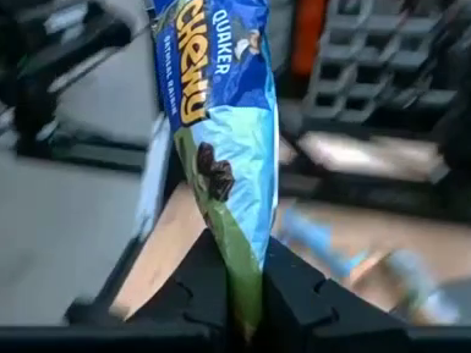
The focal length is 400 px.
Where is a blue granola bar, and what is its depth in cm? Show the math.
Pixel: (218, 114)
Edge pixels: (177, 153), (276, 143)
Apparent size = √((276 - 177)² + (153 - 143)²) = 100 px
Actual size ≈ 2.2 cm
Distance from the camera = focal length · actual size / apparent size = 400 · 2.2 / 100 = 8.8 cm
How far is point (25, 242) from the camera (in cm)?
157.5
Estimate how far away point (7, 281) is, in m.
1.423
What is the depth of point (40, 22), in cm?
59.1
